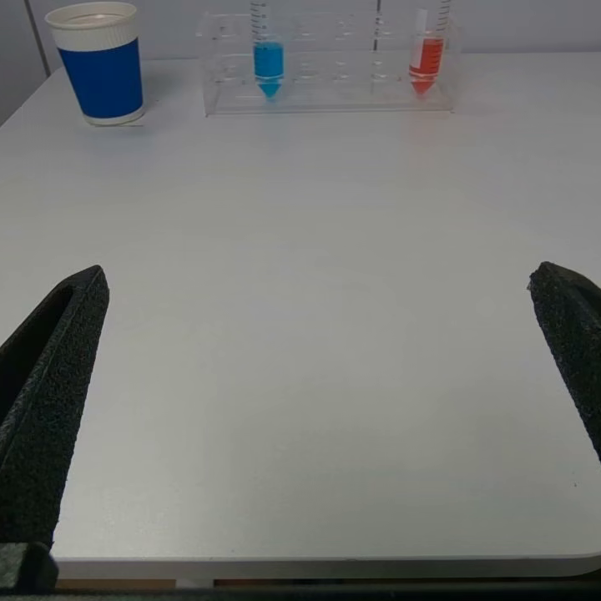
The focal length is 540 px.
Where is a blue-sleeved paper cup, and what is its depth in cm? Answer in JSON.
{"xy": [93, 26], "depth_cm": 43.8}
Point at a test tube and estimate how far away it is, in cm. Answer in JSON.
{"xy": [268, 48], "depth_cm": 50.3}
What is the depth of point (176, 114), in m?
0.525
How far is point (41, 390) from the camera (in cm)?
8.4
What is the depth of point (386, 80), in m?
0.516
